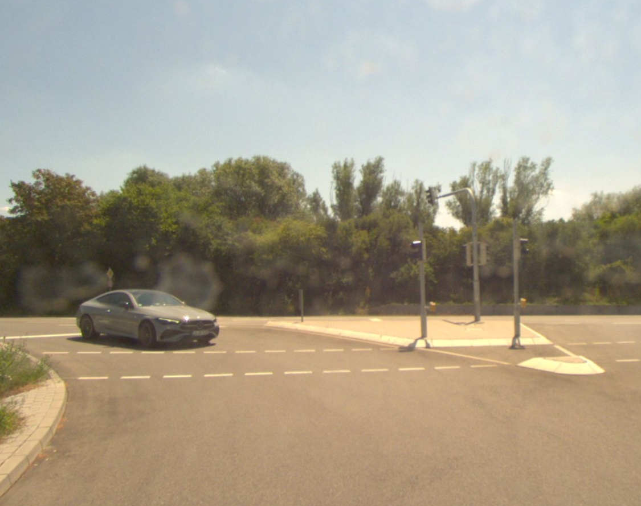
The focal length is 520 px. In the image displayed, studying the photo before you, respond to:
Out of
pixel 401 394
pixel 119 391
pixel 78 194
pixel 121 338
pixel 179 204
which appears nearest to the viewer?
pixel 401 394

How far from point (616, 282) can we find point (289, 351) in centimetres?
3630

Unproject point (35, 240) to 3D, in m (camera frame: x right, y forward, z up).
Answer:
(-19.14, 38.28, 0.68)

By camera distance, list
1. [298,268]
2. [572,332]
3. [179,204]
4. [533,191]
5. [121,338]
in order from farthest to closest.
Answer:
[533,191], [179,204], [298,268], [572,332], [121,338]

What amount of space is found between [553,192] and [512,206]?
4.47 m

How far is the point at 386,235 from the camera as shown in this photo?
41667 mm

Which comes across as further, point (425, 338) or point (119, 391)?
point (425, 338)

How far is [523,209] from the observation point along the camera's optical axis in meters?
48.3

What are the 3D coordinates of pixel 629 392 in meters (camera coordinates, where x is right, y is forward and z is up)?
(4.62, 7.08, -2.07)

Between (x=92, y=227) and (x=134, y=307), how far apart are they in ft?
93.0

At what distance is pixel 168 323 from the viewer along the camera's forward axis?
1319cm

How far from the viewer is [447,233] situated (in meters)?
41.8

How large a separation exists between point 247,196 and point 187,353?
3982 cm

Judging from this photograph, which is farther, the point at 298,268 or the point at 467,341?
the point at 298,268

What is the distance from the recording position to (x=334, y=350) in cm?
1344

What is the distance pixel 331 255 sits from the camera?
39.5 meters

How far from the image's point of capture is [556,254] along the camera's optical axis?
133 ft

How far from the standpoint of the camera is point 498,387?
25.9 feet

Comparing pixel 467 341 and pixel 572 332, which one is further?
pixel 572 332

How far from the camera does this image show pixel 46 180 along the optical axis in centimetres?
4000

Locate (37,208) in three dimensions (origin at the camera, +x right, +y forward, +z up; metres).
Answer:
(-18.89, 38.42, 2.87)

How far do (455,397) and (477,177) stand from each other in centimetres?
4939

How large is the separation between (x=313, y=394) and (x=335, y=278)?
31862mm
